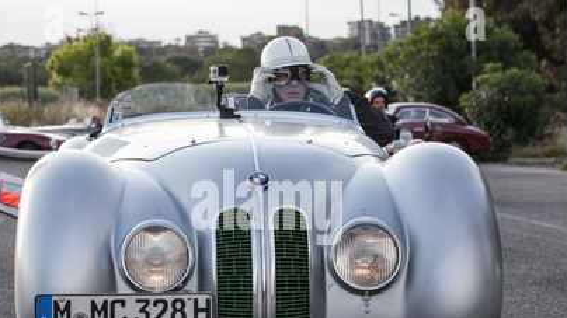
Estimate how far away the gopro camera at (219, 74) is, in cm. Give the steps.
Edge pixels: (208, 73), (228, 73)
Physical size ≈ 10.9 cm
Size in the image = 228 − 208 = 20 px
Focal length ≈ 1170 px
Depth = focal length × physical size / size in the image = 1170 × 10.9 / 20 = 637.6 cm
